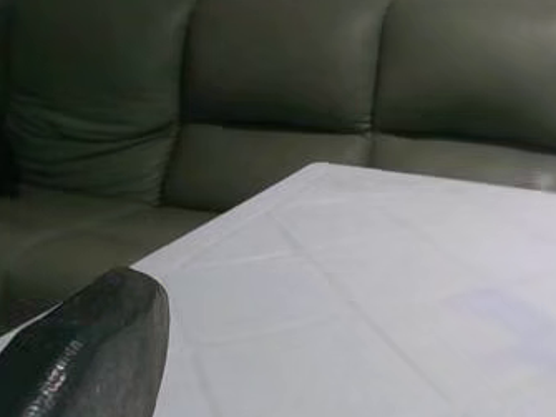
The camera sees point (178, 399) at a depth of 313mm.
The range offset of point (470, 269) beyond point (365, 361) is 139mm.
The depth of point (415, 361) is 355mm.
